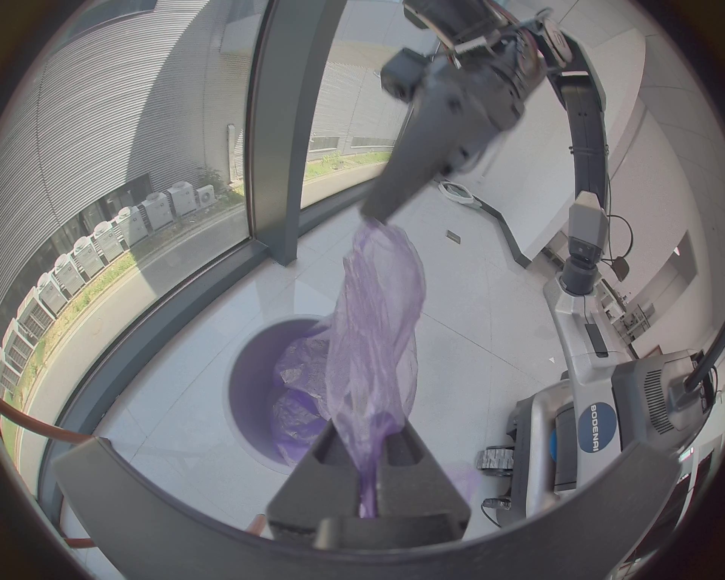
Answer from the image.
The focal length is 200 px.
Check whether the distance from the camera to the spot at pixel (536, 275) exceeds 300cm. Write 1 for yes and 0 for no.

0

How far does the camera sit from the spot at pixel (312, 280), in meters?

~0.663m

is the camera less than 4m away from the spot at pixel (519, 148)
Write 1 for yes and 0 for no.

1

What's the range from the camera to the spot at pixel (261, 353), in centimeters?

~28.9cm

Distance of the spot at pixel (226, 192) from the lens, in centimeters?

~45.1cm

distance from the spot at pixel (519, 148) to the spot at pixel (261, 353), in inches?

~118.4in

